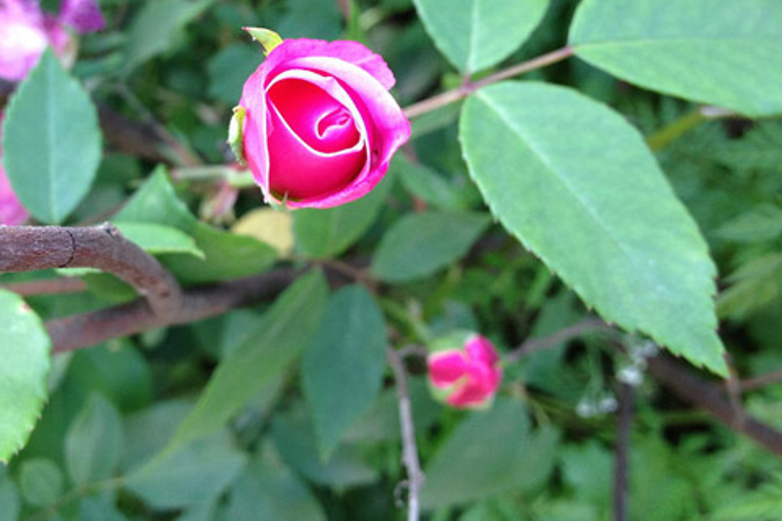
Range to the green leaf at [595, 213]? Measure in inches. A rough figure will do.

7 in.

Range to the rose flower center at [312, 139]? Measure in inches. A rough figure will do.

5 in.

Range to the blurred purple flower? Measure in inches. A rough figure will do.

9 in.

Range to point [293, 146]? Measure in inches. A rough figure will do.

5 in.

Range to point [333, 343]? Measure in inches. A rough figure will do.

9 in.

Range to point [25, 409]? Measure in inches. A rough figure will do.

6 in.

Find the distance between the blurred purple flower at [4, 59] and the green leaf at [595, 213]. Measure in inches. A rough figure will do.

5 in.

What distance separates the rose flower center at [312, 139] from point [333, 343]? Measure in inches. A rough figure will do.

4 in.

